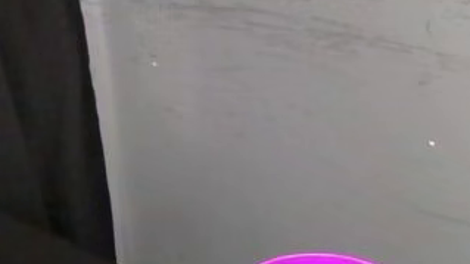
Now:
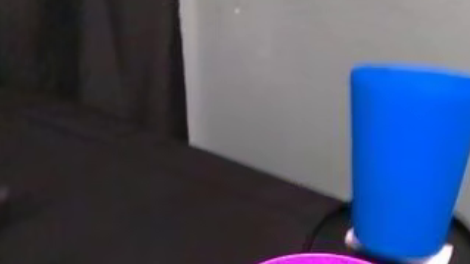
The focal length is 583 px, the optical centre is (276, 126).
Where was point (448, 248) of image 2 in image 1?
out of view
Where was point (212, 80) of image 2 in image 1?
[132, 135]
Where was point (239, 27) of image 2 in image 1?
[157, 81]
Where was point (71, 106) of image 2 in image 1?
out of view
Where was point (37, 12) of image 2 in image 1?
out of view
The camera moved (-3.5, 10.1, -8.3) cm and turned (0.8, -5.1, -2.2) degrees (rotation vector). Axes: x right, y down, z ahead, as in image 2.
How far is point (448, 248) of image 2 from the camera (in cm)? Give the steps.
Same point in image 1: out of view, so can't triangulate
Depth ≈ 27.9 cm
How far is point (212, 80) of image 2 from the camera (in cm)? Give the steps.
Same point in image 1: (132, 135)
Lens distortion: small
With the camera's turn undone = (132, 135) rotated by (-0.8, 5.1, 2.2) degrees = (186, 138)
Parallax in y = 138 - 80 = 58 px
Pixels from centre = 138 - 126 = 12 px
Depth = (focal length · move down - pixels from centre · move ahead) / parallax = (583 · 10.1 - 12 · (-8.3)) / 58 = (5888.3 - (-99.6)) / 58 = 5987.9 / 58 = 103.2 cm
